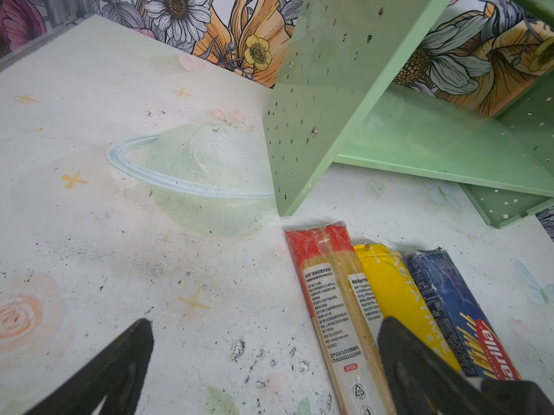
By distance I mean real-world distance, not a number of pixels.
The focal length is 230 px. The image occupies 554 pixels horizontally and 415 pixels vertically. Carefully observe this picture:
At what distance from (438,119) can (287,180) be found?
28.0 cm

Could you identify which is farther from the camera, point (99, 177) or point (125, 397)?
point (99, 177)

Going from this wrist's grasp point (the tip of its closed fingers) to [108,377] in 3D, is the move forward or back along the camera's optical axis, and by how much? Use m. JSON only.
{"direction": "back", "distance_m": 0.029}

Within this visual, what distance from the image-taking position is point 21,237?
20.6cm

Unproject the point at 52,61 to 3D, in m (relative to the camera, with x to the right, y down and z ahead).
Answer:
(-0.330, -0.201, 0.320)

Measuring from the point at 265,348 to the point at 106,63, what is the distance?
454 millimetres

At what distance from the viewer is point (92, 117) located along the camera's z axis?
298 millimetres

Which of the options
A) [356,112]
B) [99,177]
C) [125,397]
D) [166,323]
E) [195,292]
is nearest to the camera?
[125,397]

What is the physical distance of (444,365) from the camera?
0.073 metres

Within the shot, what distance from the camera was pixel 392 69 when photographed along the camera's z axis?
0.167m

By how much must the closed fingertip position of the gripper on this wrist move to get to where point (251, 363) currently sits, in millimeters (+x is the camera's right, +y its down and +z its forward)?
(-20, 92, 132)

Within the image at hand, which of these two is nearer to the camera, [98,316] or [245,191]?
[98,316]

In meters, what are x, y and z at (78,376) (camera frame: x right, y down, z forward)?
(-0.055, 0.044, 0.063)

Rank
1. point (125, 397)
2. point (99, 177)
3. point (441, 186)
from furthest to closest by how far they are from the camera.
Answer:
1. point (441, 186)
2. point (99, 177)
3. point (125, 397)

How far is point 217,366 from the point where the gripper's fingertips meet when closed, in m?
0.157

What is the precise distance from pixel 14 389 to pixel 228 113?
380 mm

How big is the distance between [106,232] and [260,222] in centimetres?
17.2

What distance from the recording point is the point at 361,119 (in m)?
0.200

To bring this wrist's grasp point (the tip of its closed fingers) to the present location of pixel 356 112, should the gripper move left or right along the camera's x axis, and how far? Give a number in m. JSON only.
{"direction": "right", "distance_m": 0.070}

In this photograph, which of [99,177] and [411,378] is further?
[99,177]

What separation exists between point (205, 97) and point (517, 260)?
0.680 metres

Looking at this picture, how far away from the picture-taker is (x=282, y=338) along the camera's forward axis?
0.820 ft

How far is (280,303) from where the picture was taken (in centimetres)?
26.8

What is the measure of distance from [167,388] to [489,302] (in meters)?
0.480

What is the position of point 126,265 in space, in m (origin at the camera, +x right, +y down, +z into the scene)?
(-0.150, 0.053, 0.228)

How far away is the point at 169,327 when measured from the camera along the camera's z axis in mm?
216

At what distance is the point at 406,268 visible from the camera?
33.9 centimetres
